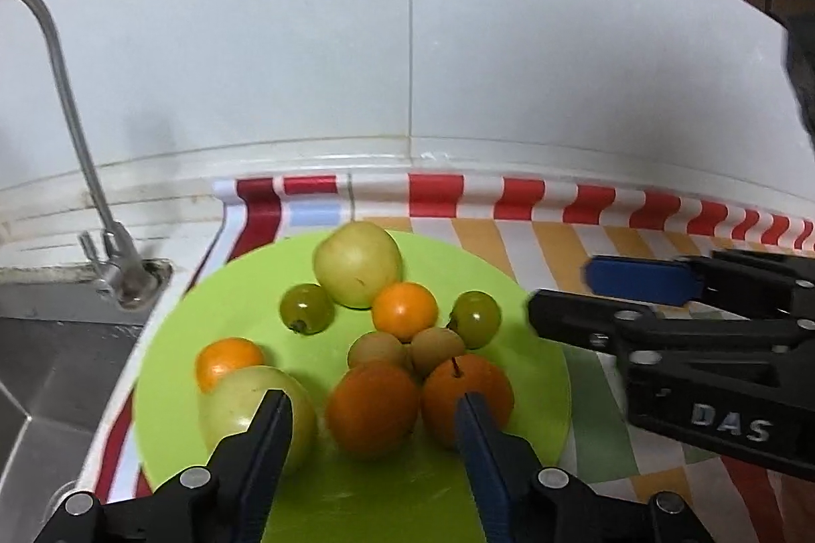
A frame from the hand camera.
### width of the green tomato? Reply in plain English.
Something like 2.6 cm.

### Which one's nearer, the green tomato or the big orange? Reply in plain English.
Pretty sure it's the big orange.

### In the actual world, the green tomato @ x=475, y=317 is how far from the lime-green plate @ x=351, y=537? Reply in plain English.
Somewhere around 11.6 cm.

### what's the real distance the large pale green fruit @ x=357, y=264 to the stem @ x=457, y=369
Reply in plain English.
Straight line: 8.4 cm.

